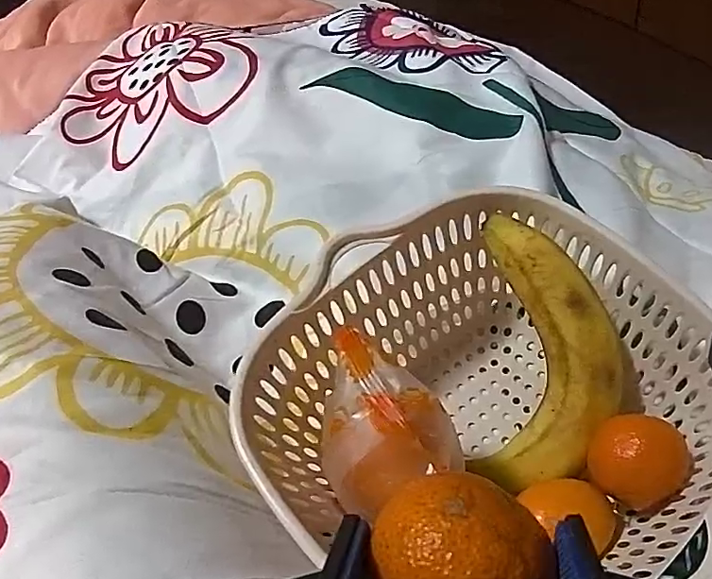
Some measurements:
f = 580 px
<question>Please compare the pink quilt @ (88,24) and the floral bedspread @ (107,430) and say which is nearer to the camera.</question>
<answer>floral bedspread</answer>
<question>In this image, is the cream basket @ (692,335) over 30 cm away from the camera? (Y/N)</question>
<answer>N</answer>
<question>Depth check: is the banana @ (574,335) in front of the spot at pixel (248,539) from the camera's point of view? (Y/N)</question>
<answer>N</answer>
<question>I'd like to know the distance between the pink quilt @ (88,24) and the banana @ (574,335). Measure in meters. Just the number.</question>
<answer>0.918</answer>
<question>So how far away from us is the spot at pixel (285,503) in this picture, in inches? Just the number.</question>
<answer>7.1</answer>
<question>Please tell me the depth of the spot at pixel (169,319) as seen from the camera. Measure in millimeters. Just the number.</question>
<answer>300</answer>
